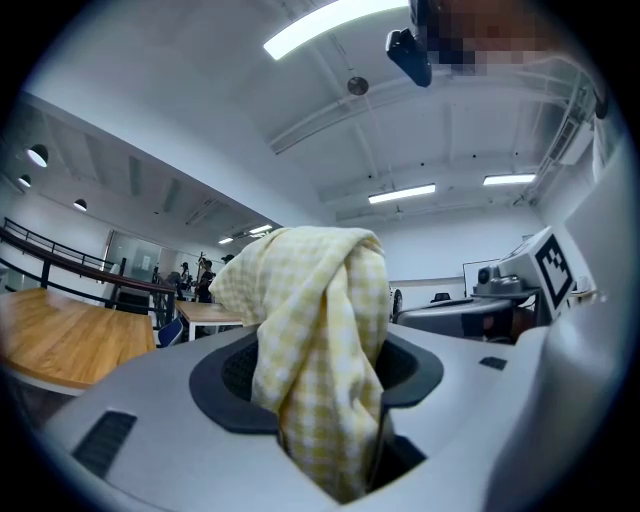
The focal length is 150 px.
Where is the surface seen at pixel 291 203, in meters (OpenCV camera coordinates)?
(-0.457, -0.839, 2.447)

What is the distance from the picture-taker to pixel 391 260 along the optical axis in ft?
11.241

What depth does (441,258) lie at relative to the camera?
9.388 feet

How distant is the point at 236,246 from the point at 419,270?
6.567 meters

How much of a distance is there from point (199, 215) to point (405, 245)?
6.047m

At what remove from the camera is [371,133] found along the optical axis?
6.018ft

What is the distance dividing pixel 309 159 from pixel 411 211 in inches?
97.95

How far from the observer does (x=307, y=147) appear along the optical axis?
7.191 feet

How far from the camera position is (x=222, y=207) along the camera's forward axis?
3916 millimetres

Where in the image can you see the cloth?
[321, 340]

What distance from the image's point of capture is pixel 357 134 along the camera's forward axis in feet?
6.022

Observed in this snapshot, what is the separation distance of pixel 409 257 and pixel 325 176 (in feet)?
8.587

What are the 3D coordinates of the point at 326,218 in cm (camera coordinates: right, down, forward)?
(18.4, -81.8, 348.3)

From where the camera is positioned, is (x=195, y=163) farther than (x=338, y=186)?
No

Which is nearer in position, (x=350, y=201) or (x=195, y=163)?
(x=195, y=163)

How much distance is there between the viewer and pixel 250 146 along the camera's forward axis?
1.736m

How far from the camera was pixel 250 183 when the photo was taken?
1753mm

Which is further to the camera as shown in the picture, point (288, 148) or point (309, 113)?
point (288, 148)
